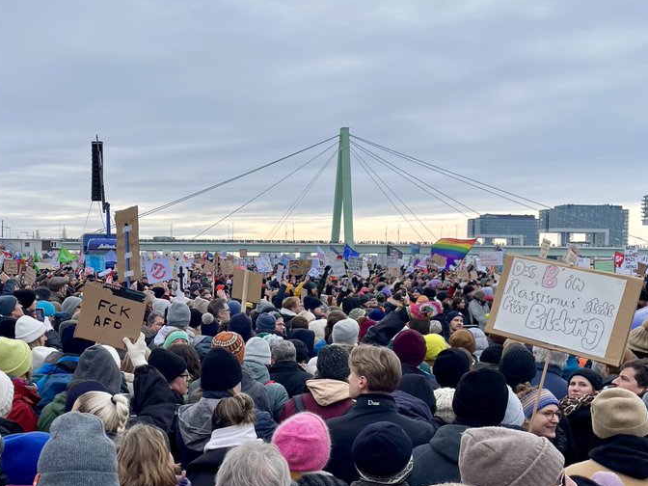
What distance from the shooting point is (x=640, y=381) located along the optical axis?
17.5 feet

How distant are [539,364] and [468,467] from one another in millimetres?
5001

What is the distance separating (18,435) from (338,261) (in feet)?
63.1

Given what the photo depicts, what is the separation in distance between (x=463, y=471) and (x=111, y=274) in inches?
668

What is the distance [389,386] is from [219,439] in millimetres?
1002

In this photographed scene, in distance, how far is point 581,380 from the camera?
5538 mm

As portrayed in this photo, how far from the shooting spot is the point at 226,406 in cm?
423

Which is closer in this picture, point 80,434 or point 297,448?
point 80,434

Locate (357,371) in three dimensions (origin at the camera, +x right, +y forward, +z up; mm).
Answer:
(187, 4561, -724)

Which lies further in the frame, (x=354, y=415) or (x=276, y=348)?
(x=276, y=348)

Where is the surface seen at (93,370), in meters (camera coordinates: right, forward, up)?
(-1.48, 5.26, -0.82)

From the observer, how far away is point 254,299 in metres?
11.6

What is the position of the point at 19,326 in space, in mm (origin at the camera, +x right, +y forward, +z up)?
(-2595, 6995, -713)

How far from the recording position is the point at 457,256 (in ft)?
82.9

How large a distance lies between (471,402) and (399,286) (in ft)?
41.7

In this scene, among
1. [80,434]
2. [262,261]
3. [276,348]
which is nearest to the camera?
[80,434]

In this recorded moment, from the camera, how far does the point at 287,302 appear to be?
36.1 ft

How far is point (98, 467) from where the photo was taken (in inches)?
117

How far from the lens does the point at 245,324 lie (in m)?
8.09

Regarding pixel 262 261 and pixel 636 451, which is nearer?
pixel 636 451

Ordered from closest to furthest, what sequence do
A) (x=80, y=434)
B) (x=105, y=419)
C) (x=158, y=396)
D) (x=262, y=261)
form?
(x=80, y=434)
(x=105, y=419)
(x=158, y=396)
(x=262, y=261)

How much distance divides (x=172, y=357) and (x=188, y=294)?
12.9 m

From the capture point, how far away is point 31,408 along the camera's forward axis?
5.20 metres
